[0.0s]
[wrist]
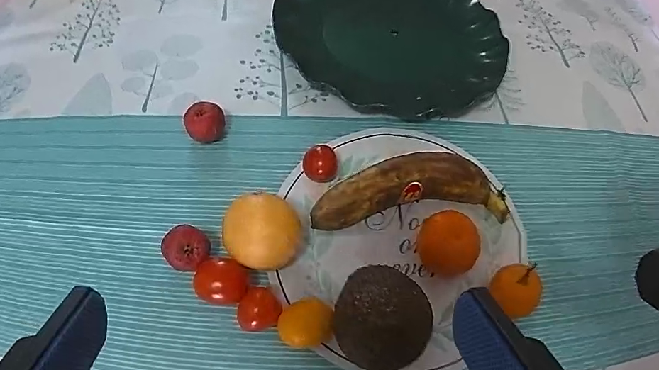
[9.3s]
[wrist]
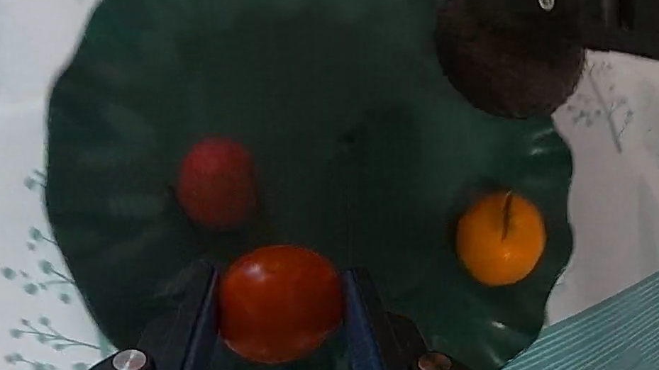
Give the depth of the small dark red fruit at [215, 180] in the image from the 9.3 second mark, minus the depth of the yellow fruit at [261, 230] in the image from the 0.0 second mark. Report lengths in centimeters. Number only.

-12.3

